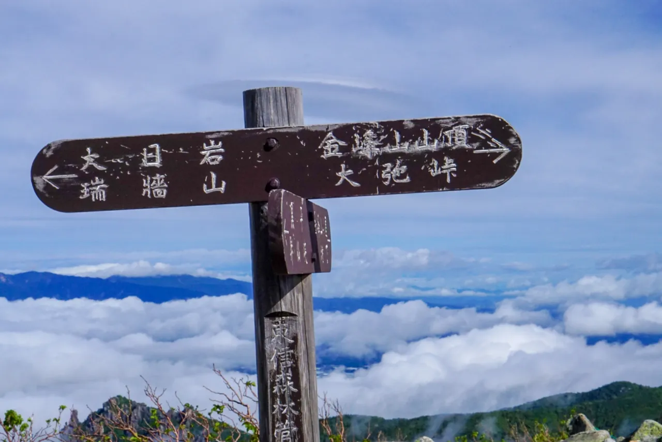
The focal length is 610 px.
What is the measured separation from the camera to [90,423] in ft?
25.9

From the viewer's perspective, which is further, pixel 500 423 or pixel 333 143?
pixel 500 423

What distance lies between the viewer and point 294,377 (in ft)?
12.6

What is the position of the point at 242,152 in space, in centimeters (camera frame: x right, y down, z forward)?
(-54, -42, 372)

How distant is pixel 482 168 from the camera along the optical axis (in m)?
3.67

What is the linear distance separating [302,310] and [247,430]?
10.2 feet

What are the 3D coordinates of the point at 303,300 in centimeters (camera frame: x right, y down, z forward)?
(-17, 51, 390)

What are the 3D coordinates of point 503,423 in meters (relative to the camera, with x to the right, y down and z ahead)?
(3.56, 4.16, 12.53)

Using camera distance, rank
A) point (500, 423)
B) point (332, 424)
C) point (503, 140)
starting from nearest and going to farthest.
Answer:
point (503, 140) < point (332, 424) < point (500, 423)

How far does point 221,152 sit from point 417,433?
11339mm

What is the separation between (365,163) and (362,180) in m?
0.10

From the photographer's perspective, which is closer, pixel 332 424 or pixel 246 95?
pixel 246 95

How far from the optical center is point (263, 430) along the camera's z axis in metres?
3.92

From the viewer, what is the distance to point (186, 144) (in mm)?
3760

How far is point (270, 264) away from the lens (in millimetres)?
3855

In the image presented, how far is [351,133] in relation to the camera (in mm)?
3688

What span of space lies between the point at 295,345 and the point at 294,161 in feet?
3.84

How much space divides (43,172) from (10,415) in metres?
4.20

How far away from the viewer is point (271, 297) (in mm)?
3852

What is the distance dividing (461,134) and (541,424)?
5967 mm

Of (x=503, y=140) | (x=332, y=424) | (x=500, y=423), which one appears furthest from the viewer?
(x=500, y=423)

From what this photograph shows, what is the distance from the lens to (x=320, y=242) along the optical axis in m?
3.83

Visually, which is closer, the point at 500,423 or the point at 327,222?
the point at 327,222
